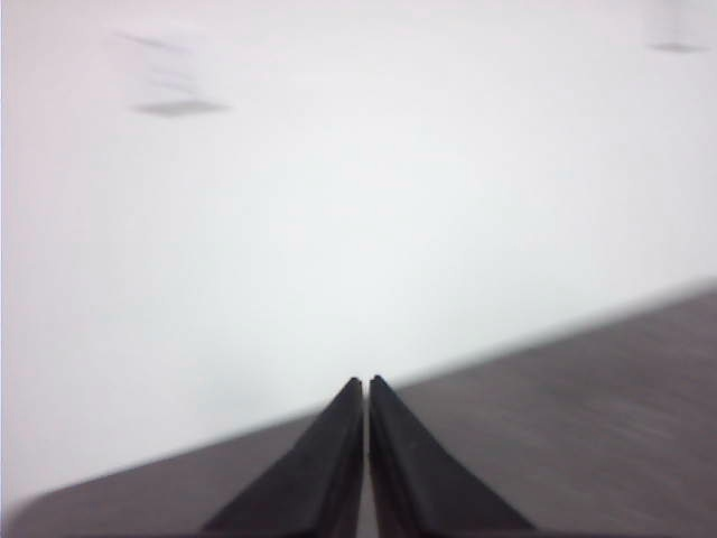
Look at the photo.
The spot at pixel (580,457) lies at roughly 645 mm from the camera.
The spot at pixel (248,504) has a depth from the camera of 73 mm.
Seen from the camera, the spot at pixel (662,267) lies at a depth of 985 mm.
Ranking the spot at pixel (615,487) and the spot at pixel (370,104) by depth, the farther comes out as the spot at pixel (370,104).
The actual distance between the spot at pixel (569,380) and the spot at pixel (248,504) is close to 821 mm.
